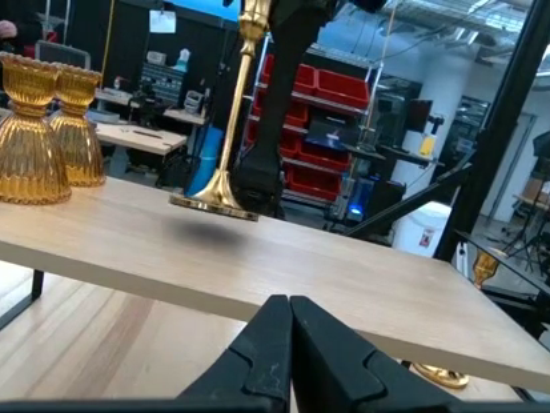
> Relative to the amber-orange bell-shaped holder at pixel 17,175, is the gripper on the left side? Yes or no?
no
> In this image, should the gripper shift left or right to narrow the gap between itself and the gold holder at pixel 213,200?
left
